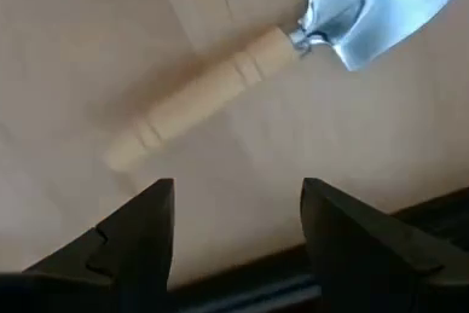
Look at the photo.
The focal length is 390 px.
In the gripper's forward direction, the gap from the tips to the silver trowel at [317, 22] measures 68mm.
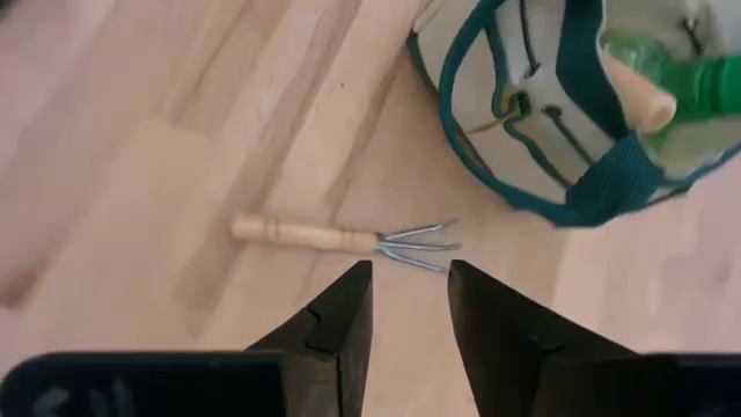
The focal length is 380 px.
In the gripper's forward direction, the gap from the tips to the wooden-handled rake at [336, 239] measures 128mm.
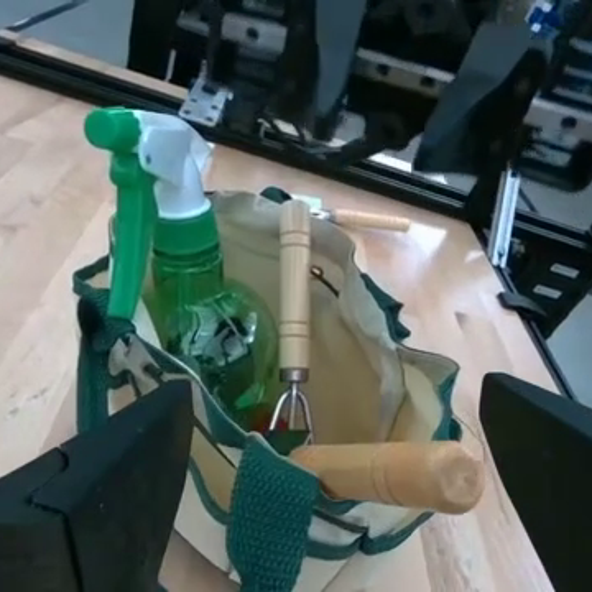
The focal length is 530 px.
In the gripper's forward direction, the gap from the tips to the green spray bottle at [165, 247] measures 115mm.
